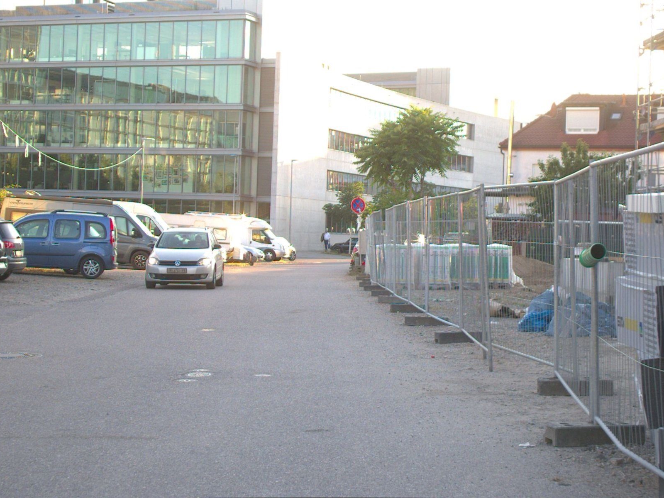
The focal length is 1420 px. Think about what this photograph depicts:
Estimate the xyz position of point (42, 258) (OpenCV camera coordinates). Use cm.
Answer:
(-800, 26, 3927)

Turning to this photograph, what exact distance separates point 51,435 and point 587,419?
14.0 ft

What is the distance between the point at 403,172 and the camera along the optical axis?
2169 inches

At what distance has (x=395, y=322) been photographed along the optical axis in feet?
75.2

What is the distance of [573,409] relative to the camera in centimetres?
1217

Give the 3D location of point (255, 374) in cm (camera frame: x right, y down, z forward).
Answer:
(-78, 128, 1459)

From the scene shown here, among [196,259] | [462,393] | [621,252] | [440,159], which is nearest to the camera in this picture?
[621,252]

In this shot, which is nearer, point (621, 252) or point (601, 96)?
point (621, 252)

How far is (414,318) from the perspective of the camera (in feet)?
78.9

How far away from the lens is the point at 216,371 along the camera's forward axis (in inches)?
588

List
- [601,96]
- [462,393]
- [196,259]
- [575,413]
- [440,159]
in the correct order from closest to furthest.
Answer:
[575,413]
[462,393]
[196,259]
[440,159]
[601,96]

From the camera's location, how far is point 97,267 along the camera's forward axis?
39448 millimetres

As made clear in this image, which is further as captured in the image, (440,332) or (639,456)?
(440,332)

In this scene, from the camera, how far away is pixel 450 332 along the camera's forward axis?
20.9 m

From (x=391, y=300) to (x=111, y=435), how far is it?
1892 cm

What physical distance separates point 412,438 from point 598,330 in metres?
1.59

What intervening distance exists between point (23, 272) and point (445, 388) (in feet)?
73.2

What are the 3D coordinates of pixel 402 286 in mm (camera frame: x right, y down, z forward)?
(1541, 824, 31117)

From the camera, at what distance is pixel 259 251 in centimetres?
7293

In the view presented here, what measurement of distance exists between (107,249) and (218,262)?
483 centimetres

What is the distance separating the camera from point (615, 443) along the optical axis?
9907mm

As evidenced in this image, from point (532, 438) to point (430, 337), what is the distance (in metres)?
9.39

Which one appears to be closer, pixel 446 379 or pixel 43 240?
pixel 446 379
